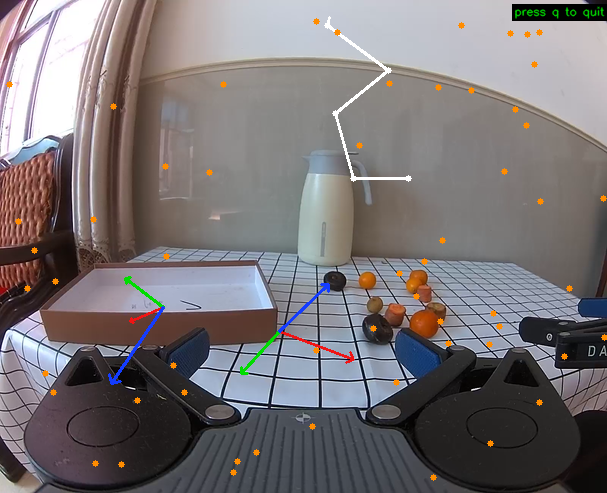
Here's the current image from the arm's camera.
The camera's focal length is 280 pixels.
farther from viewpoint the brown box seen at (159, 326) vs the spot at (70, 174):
spot at (70, 174)
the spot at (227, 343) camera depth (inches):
13
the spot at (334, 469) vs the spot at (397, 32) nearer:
spot at (334, 469)
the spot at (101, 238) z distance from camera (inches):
26
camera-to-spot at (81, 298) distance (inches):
15
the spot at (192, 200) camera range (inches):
30
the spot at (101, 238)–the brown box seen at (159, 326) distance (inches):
22
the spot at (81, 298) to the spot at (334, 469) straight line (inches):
20
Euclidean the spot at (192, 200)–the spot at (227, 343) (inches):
23
